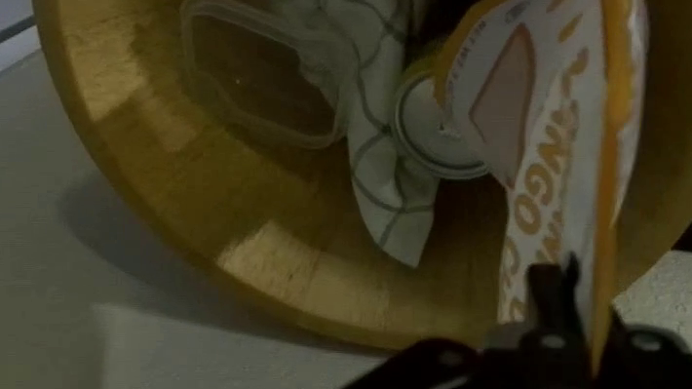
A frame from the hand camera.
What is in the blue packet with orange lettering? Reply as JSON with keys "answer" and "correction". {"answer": null, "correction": "The packet with orange lettering is white and orange, not blue; its contents can't be seen."}
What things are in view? Bowl, clear container, patterned cloth, can, packet, gripper
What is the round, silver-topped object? A can
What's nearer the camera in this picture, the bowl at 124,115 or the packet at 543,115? The packet, I think.
